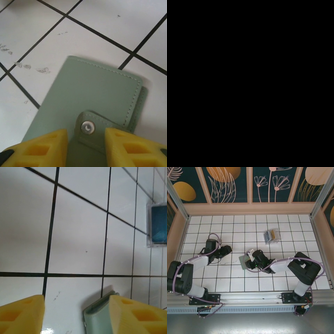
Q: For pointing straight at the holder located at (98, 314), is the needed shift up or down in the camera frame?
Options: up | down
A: down
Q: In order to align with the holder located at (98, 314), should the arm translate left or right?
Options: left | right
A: right
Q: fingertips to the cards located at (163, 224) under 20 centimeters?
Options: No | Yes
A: No
